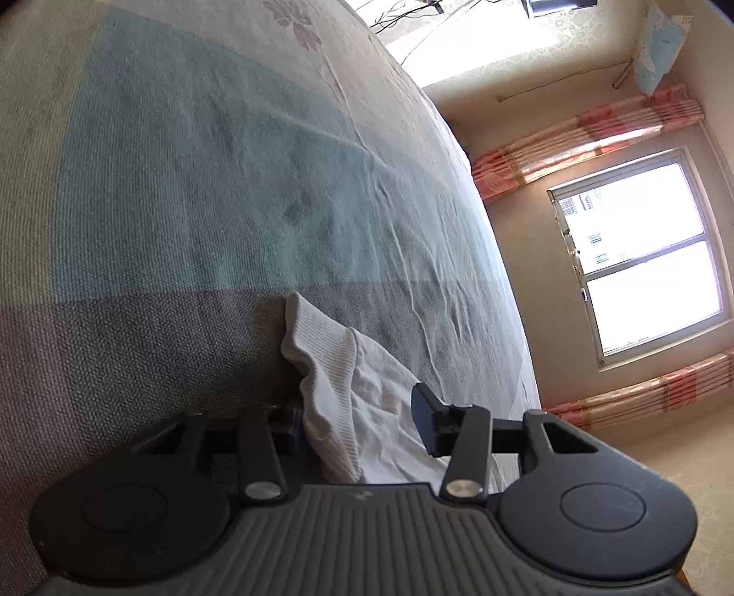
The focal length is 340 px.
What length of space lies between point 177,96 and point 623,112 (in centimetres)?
288.5

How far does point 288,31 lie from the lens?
0.203 metres

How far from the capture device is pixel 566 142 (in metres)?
1.890

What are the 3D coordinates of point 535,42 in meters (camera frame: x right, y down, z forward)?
(0.988, -1.539, 1.322)

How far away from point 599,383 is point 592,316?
0.511 m

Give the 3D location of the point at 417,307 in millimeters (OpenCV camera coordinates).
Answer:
(39, -2, 250)

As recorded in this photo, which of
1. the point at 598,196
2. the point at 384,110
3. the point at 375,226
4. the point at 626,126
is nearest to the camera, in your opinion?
the point at 375,226

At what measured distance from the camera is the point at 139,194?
0.085 m

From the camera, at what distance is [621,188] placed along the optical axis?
6.423 ft

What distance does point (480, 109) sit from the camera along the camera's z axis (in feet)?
6.702

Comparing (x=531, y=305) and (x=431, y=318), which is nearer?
(x=431, y=318)

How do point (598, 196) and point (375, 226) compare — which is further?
point (598, 196)

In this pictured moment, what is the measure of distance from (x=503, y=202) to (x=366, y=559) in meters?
2.630

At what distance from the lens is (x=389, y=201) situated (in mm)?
266

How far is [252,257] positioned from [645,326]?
2884mm

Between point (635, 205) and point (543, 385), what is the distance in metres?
1.596

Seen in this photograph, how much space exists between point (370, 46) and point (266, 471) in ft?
2.002

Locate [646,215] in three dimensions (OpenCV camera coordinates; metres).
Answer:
(2.180, -0.729, 1.887)

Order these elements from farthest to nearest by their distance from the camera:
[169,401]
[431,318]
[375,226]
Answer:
[431,318] > [375,226] > [169,401]

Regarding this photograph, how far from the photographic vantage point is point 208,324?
0.336 feet

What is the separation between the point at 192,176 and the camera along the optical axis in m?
0.105

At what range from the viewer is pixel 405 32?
3.922 ft

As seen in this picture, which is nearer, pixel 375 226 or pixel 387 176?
pixel 375 226
